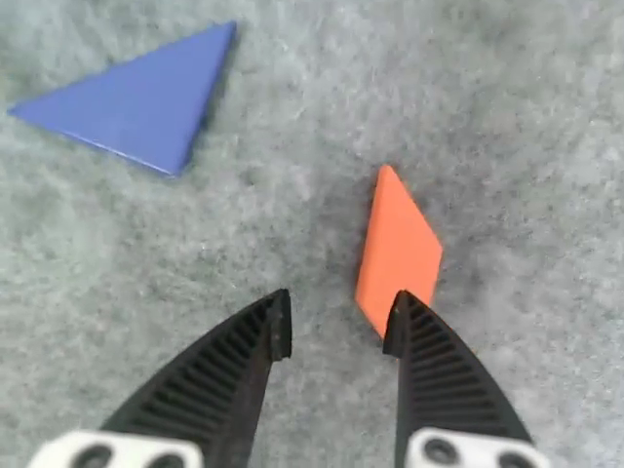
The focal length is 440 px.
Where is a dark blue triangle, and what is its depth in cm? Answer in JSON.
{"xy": [136, 97], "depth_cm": 12.7}
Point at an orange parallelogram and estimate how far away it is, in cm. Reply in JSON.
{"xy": [397, 248], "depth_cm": 14.7}
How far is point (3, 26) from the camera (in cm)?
12.4
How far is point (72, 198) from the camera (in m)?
0.136
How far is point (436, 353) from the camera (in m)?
0.102
